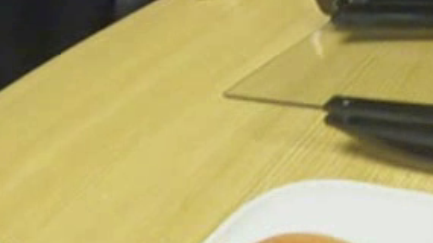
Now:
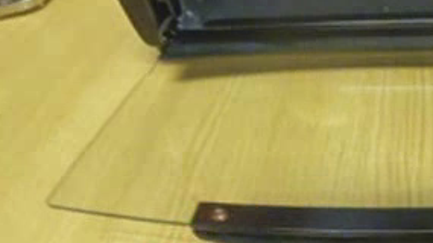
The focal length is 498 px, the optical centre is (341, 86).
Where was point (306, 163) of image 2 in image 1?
[428, 101]
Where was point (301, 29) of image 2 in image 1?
out of view
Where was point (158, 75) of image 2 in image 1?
[327, 38]
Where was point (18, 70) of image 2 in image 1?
[213, 32]
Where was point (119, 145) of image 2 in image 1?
[287, 82]
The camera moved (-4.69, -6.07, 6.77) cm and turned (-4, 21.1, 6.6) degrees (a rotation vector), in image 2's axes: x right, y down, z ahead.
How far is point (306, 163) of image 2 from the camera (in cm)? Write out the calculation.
In image 1: (428, 101)
Lens distortion: too large to triangulate
Estimated depth ~ 27.3 cm
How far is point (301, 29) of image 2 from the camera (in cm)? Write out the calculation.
In image 1: out of view, so can't triangulate
Estimated depth ~ 32.7 cm
